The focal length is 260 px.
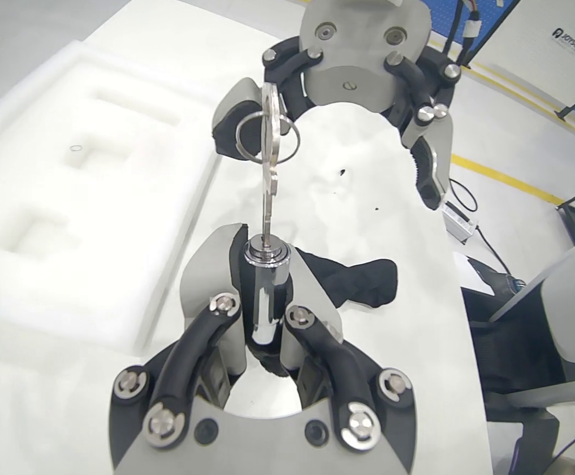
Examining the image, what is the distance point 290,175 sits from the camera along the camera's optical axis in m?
0.35

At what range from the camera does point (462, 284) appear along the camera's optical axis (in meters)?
0.70

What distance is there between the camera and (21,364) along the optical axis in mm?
155

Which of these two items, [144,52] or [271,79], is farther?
[144,52]

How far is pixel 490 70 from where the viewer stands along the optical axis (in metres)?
2.71

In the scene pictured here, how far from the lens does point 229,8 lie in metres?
1.83

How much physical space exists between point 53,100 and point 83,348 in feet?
0.82

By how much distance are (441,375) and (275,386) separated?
0.19 metres

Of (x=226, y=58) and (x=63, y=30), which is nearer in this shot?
(x=226, y=58)

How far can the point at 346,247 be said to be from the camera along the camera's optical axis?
1.069ft

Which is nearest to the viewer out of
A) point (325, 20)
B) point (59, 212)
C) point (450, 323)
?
point (325, 20)

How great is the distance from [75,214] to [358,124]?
1.474 feet

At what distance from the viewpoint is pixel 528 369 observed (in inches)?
23.11

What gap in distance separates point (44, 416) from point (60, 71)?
340 mm

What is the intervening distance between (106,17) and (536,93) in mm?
3964

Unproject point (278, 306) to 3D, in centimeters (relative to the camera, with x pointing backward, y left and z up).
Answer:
(-10.0, 0.4, -2.7)

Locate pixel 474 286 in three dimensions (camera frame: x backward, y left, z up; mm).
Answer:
(-711, -499, -130)

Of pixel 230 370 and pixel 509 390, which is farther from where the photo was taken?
pixel 509 390

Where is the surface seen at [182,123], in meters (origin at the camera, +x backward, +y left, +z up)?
(-0.284, 0.118, 0.128)

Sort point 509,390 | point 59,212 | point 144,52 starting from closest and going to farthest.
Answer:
point 59,212 < point 144,52 < point 509,390

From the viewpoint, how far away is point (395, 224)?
379 mm

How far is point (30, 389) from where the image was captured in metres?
0.15

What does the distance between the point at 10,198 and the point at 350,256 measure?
0.34 metres
